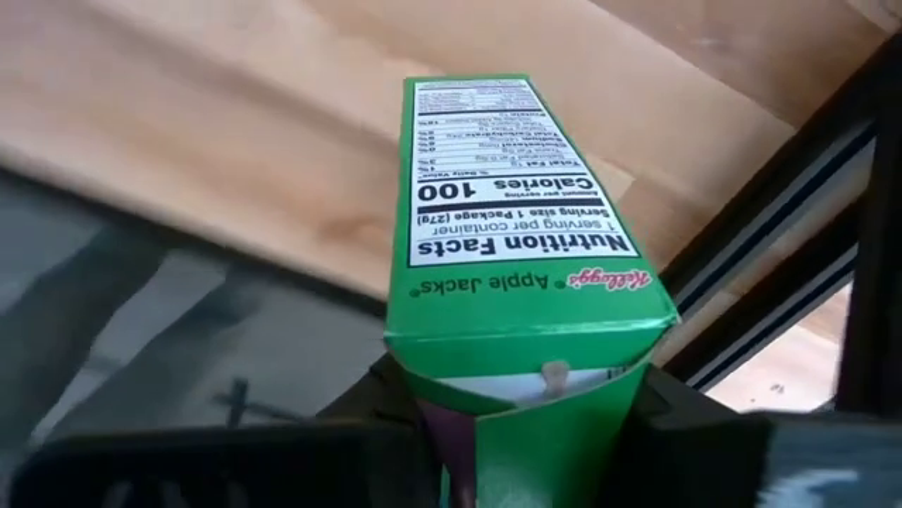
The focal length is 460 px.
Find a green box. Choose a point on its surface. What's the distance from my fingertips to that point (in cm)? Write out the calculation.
Where the fingertips would meet: pixel (504, 332), depth ≈ 10.9 cm
Green box: pixel (533, 312), depth ≈ 6.0 cm
Forward = object depth - fingertip depth = 6.0 - 10.9 = -4.9 cm
Right of the fingertips ≈ -0.1 cm
Down from the fingertips ≈ -1.1 cm
Distance = sqrt(forward^2 + right^2 + down^2) = sqrt((-4.9)^2 + (-0.1)^2 + (-1.1)^2) = 5.0 cm
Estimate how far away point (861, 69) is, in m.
0.192
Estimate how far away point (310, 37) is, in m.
0.188
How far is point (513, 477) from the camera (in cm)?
6.7
